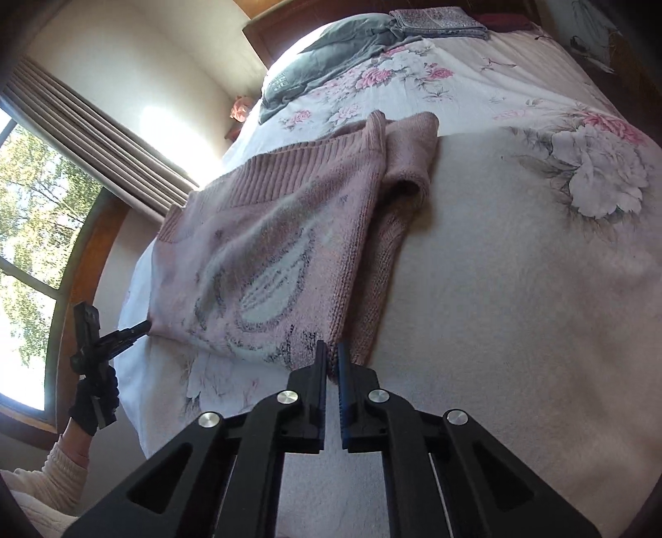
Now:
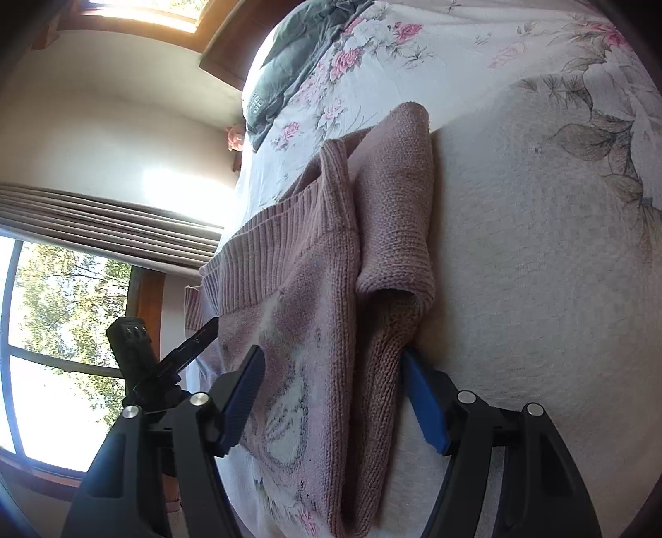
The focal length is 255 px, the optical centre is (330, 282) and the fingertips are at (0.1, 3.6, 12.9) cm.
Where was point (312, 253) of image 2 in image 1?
[353, 158]
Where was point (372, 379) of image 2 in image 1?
[381, 235]
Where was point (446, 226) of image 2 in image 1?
[437, 176]
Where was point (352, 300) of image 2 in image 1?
[378, 185]
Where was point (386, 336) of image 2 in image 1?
[394, 215]
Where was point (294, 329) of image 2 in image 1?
[315, 202]
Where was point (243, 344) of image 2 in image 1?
[245, 228]
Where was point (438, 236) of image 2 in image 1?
[432, 178]
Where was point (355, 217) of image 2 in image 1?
[385, 151]
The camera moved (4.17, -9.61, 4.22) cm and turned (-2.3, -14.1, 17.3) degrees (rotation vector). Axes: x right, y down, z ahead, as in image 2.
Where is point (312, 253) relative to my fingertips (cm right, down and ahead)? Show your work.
Match in image 1: (353, 158)
Lens distortion: too large to triangulate
Depth by eye ≈ 13.6 cm
Right of the camera = (x − centre x) × depth ÷ focal length = (312 − 330) × 13.6 ÷ 255 = -1.0 cm
Down from the camera = (y − centre y) × depth ÷ focal length = (253 − 282) × 13.6 ÷ 255 = -1.5 cm
From the fingertips = (right, down, depth) − fingertips = (-1.0, -1.5, 13.6) − (0.1, 3.6, 12.9) = (-1.1, -5.1, 0.7) cm
Between the fingers? no
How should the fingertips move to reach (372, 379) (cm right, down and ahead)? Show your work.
Match in image 1: (381, 235)
Lens distortion: small
With the camera's turn undone = (381, 235) rotated by (2.3, 14.1, -17.3) degrees = (431, 196)
Disparity in y = 196 − 379 = -183 px
Pixels from centre = 196 − 282 = -86 px
Depth = (focal length × move down − pixels from centre × move ahead) ÷ disparity = (255 × (-9.61) − (-86) × 4.22) ÷ (-183) = (-2450.55 − (-362.92)) ÷ (-183) = -2087.63 ÷ (-183) = 11.4 cm
Right of the camera ≈ 2.0 cm
Down from the camera ≈ 4.6 cm
From the fingertips = (right, down, depth) − fingertips = (2.0, 4.6, 11.4) − (0.1, 3.6, 12.9) = (1.9, 1.0, -1.5) cm
Between the fingers? yes
